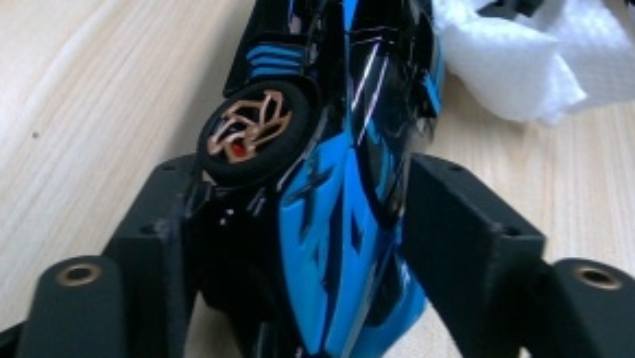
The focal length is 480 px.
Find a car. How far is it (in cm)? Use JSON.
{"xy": [317, 127], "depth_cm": 8.1}
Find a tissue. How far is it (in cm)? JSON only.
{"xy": [544, 66], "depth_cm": 14.5}
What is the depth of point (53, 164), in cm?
13.1
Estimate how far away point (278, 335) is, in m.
0.08
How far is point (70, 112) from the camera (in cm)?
14.2
